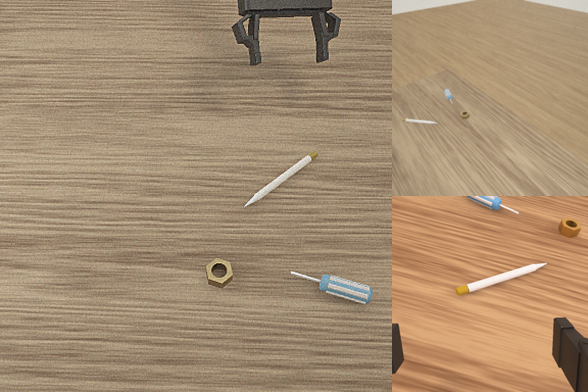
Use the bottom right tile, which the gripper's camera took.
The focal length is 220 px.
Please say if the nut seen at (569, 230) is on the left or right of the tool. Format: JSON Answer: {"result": "right"}
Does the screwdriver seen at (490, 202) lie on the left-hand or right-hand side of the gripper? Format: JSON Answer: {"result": "right"}
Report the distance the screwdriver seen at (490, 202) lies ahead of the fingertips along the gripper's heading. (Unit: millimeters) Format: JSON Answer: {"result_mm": 292}
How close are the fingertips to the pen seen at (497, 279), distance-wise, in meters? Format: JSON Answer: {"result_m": 0.16}
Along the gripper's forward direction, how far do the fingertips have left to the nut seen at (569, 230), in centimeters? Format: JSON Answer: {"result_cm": 26}
